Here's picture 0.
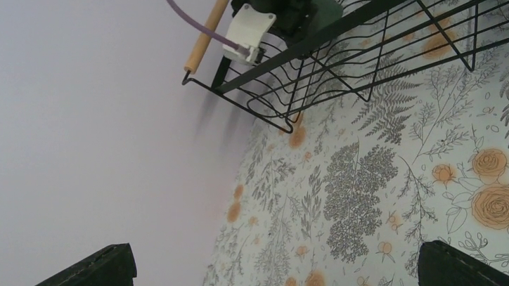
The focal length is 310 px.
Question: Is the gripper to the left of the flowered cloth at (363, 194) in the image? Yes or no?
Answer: yes

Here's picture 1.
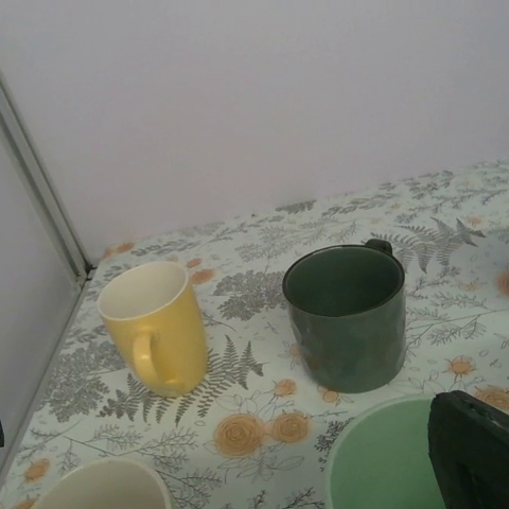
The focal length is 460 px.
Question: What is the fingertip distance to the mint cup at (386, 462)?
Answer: 157 mm

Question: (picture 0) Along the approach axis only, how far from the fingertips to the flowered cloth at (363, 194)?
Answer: 233 mm

